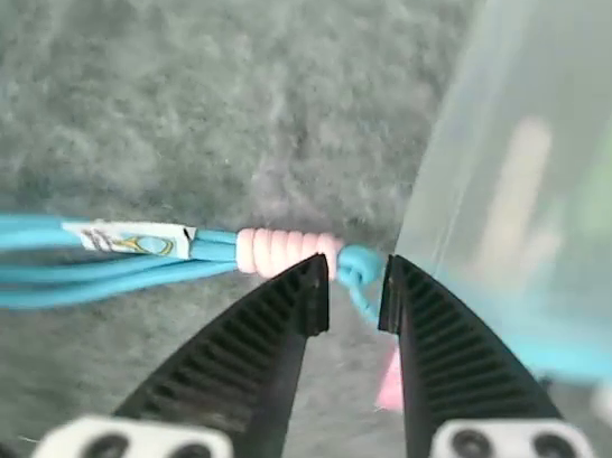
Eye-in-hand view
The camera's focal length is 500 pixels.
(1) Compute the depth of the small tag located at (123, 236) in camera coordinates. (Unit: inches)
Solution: The camera is 6.2 inches from the small tag located at (123, 236).
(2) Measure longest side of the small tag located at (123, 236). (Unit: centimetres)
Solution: 3.8 centimetres end to end.
